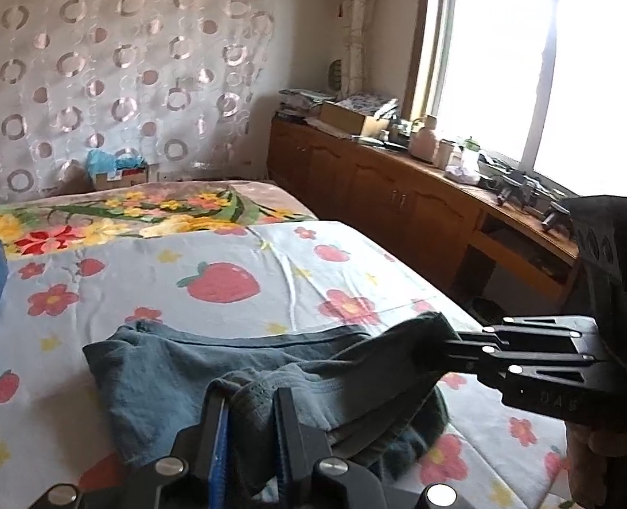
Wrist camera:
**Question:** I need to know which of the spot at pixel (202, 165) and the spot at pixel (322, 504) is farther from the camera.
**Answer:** spot at pixel (202, 165)

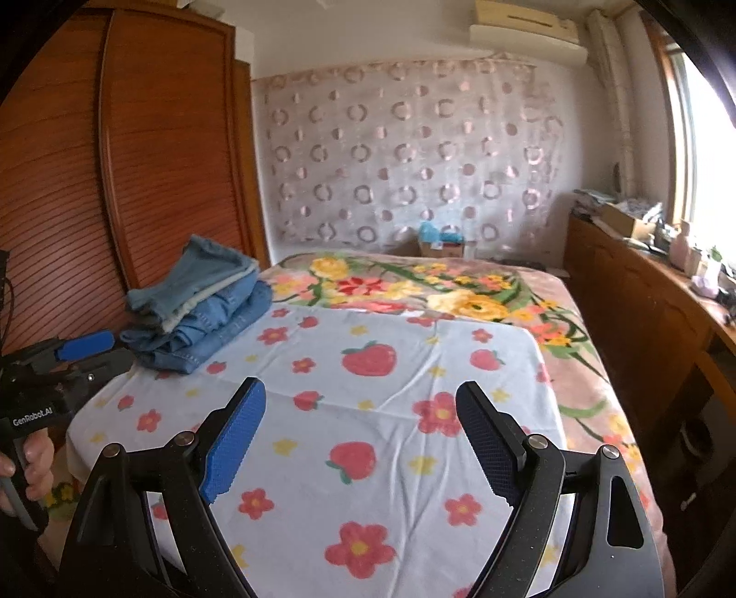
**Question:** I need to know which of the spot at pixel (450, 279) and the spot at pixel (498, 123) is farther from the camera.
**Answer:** spot at pixel (498, 123)

